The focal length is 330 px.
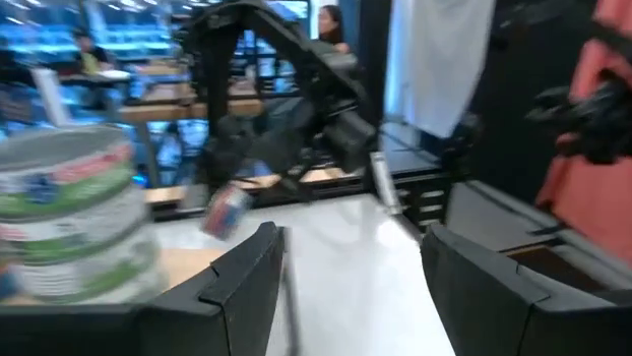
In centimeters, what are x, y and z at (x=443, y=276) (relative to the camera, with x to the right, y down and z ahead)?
(3.5, 2.7, 8.8)

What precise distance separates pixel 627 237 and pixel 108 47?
14.361 feet

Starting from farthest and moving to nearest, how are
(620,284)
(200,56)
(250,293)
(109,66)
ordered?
(109,66) → (620,284) → (200,56) → (250,293)

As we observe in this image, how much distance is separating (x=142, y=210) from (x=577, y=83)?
2321mm

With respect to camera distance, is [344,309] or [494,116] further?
[494,116]

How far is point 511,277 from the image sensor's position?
0.220ft

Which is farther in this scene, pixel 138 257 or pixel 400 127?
pixel 400 127

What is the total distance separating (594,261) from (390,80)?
267.3 centimetres

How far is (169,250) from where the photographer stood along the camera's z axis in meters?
0.374

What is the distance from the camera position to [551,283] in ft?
0.211

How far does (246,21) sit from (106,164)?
387 mm

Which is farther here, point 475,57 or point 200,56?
point 475,57

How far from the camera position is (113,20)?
3.312 meters

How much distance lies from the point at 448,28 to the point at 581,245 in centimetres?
189.7

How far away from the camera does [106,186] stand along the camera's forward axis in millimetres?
201

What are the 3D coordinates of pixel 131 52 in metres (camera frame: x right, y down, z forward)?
(-1.915, -1.303, 3.434)

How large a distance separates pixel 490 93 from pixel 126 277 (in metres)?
2.737

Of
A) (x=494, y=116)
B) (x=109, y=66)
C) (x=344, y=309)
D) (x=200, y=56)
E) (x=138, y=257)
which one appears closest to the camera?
(x=138, y=257)

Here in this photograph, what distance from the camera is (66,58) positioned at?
10.578ft

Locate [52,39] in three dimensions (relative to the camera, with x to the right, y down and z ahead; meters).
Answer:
(-2.527, -1.329, 3.176)

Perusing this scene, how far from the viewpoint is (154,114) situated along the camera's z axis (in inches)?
68.88

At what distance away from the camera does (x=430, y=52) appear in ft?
9.808

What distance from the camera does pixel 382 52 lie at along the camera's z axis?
12.346ft
